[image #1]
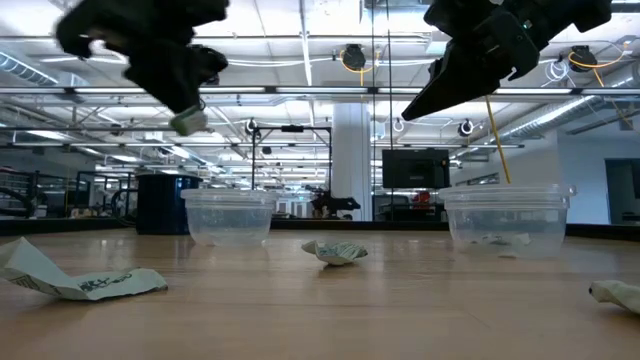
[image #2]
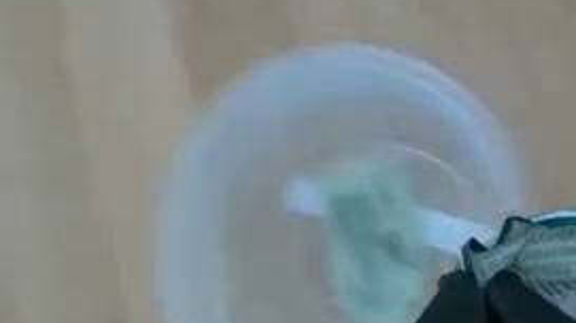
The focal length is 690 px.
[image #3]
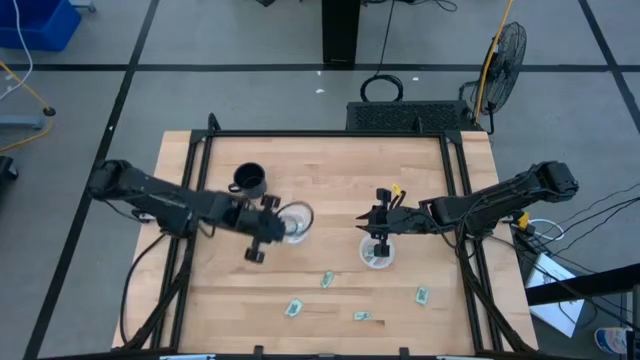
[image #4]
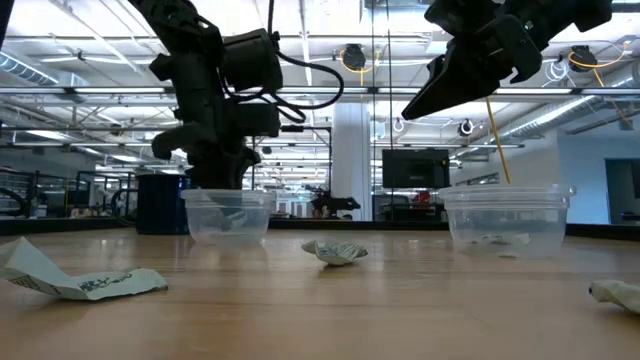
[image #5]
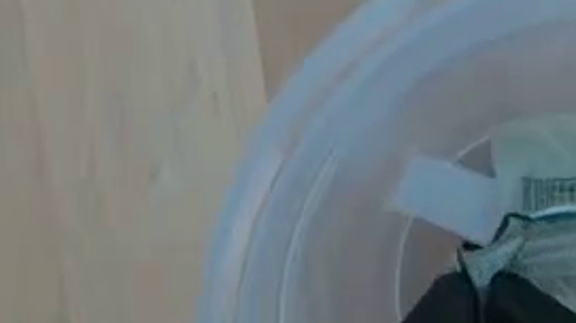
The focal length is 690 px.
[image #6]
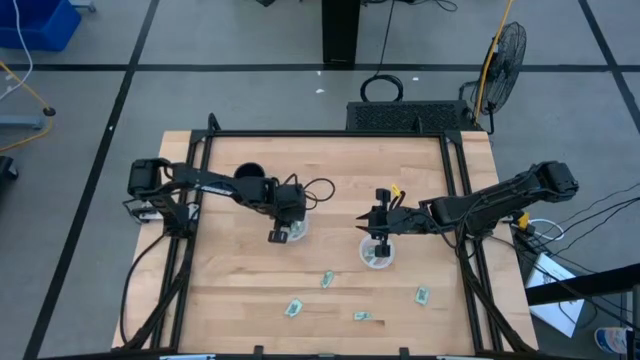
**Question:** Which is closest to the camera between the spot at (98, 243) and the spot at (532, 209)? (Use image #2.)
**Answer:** spot at (532, 209)

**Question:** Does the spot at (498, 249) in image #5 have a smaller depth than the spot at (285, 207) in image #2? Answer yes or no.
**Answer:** yes

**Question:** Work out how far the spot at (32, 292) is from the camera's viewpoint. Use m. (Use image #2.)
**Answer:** 0.286

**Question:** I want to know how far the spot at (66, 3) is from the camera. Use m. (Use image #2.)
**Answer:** 0.299

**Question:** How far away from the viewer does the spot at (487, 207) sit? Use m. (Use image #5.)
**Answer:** 0.112

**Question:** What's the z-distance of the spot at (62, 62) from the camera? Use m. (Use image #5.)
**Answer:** 0.146

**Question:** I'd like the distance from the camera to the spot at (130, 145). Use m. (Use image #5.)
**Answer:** 0.142

